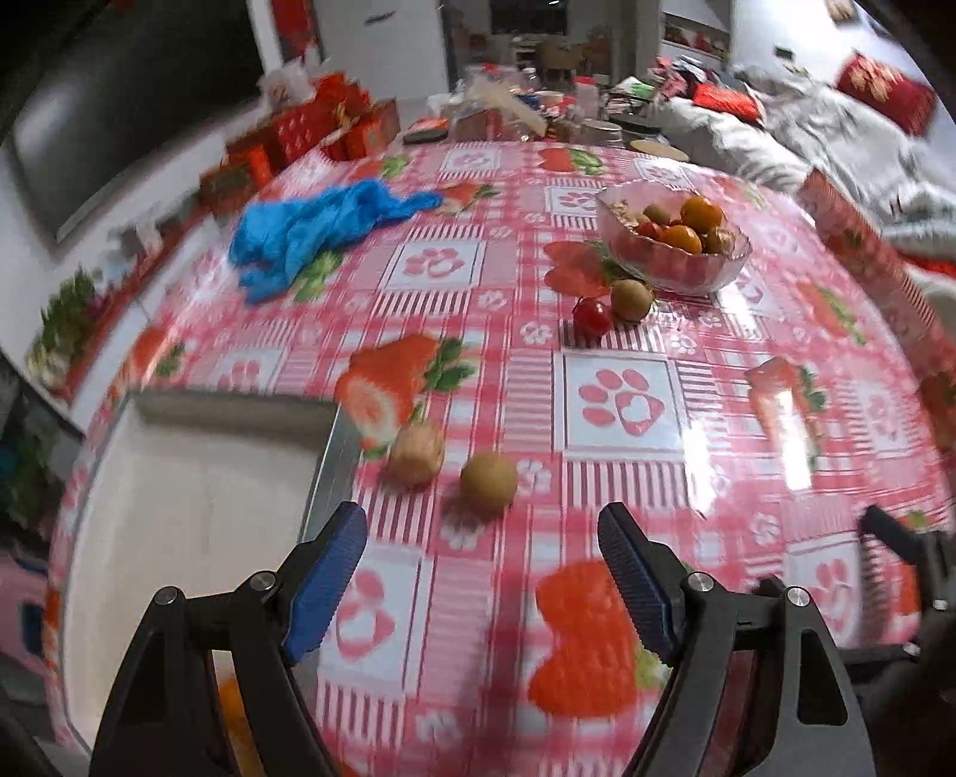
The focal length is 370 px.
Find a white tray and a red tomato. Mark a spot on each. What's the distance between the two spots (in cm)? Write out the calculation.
White tray: pixel (207, 486), depth ≈ 17.4 cm
Red tomato: pixel (592, 317), depth ≈ 20.5 cm
Difference across the image ≈ 25.1 cm
Depth difference = 20.5 - 17.4 = 3.1 cm
Distance = √(difference across the image² + depth difference²) = √(25.1² + 3.1²) = 25.3 cm
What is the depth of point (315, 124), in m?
1.482
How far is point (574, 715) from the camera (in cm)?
11.0
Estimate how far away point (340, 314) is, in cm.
24.8
